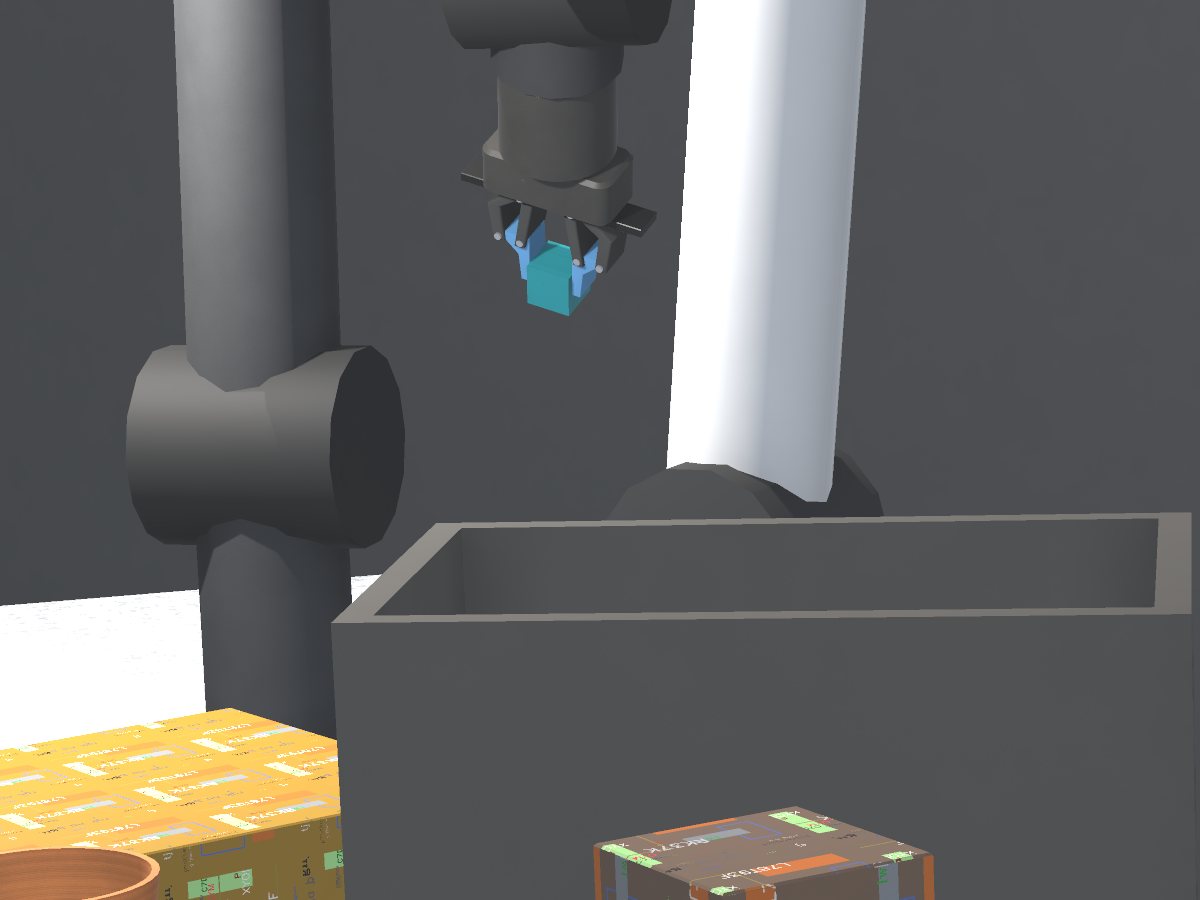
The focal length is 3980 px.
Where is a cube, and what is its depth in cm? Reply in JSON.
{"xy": [552, 279], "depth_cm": 238.9}
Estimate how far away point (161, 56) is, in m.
5.25
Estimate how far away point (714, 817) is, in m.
1.39
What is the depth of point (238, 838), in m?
1.65
